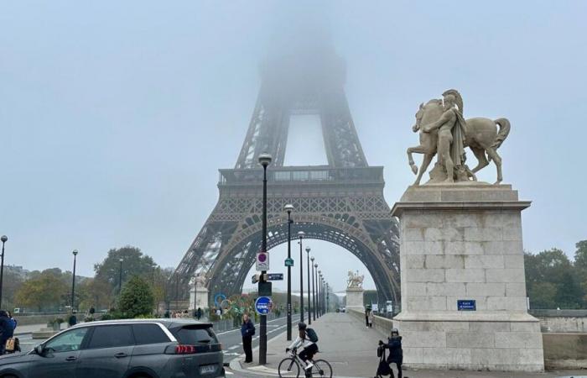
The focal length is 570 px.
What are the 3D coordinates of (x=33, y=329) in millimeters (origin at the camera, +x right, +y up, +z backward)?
(-19944, -10759, -43312)

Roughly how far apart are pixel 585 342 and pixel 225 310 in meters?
37.5

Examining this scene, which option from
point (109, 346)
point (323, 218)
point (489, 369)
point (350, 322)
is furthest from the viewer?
point (323, 218)

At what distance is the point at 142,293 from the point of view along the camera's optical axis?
32969mm

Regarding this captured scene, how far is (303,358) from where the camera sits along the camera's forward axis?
1403 centimetres

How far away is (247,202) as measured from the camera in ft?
227

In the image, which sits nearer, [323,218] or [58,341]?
[58,341]

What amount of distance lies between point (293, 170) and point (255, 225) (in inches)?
481

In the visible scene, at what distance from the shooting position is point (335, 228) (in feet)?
226

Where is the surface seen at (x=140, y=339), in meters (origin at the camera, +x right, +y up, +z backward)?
(-2.84, -2.79, -10.48)

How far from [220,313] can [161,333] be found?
3719 centimetres

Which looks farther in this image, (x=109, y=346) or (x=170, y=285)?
(x=170, y=285)

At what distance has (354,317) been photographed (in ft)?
206

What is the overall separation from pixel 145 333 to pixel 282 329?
109 feet

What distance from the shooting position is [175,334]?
10438 millimetres

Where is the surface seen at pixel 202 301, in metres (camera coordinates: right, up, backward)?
(-10.13, -12.46, -62.94)

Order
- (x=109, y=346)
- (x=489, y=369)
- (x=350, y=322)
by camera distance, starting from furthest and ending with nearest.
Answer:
(x=350, y=322) → (x=489, y=369) → (x=109, y=346)

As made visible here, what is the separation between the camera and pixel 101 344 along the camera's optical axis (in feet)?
34.8

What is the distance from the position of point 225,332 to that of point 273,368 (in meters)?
23.2

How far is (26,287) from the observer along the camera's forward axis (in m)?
78.6

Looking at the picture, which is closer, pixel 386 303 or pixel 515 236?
pixel 515 236

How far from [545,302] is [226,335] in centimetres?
5836

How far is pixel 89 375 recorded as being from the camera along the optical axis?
10266mm
